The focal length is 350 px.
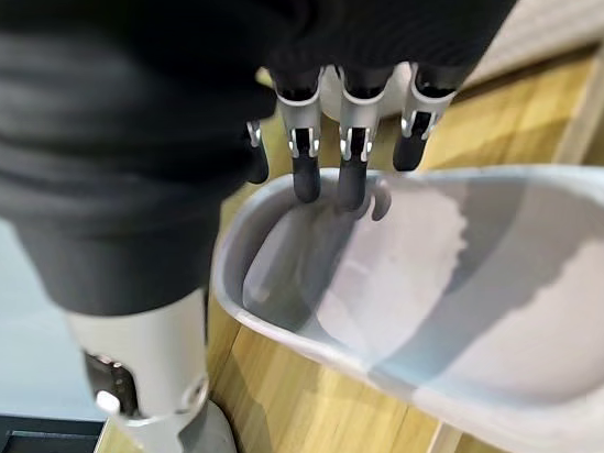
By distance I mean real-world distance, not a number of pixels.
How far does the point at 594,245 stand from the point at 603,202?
12 millimetres

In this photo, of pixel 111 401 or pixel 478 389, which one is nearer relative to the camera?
pixel 111 401

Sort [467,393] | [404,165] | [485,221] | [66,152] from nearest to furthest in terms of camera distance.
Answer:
[66,152] → [467,393] → [485,221] → [404,165]

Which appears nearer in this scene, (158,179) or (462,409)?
(158,179)

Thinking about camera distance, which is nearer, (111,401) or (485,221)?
(111,401)

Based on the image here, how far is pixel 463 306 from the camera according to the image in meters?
0.125

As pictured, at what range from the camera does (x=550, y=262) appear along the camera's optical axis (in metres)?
0.110

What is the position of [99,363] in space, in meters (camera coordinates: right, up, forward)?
(-0.038, -0.026, 0.062)

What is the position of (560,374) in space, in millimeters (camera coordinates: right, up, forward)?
(66, -38, 88)

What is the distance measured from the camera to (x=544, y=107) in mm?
166

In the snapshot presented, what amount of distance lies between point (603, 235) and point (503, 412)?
5.3 cm

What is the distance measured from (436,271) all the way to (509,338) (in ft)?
0.115

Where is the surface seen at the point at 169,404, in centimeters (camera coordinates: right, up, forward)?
(-2.9, -3.9, 7.1)

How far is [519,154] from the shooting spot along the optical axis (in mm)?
167

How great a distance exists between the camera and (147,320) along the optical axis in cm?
6.1

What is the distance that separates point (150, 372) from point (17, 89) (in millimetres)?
52

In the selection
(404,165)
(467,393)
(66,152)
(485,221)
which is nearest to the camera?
(66,152)

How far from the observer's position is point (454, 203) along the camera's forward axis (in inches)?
5.10

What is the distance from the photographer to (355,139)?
5.54 inches

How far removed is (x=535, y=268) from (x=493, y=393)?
4.5cm

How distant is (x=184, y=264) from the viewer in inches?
2.41

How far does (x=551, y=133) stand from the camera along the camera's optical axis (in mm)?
158
